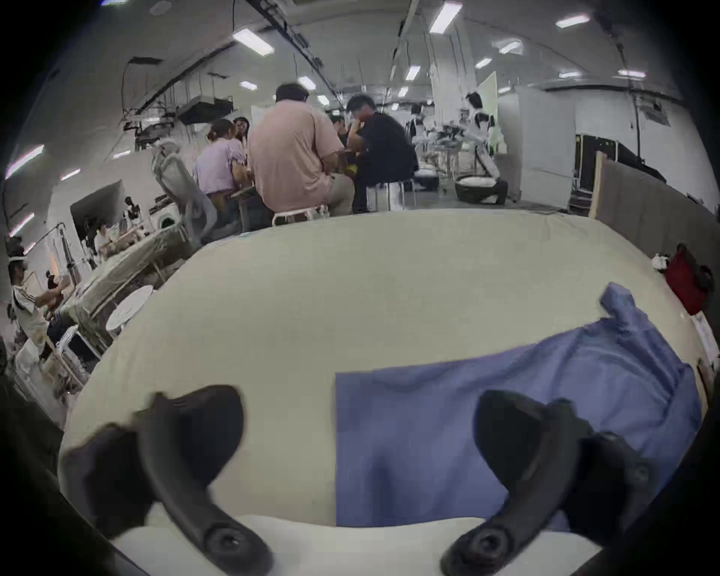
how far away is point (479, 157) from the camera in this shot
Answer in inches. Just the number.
84.5
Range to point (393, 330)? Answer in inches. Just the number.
11.3
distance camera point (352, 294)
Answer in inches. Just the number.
14.4
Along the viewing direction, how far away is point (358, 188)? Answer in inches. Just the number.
64.7
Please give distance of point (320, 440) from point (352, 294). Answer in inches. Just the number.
9.4
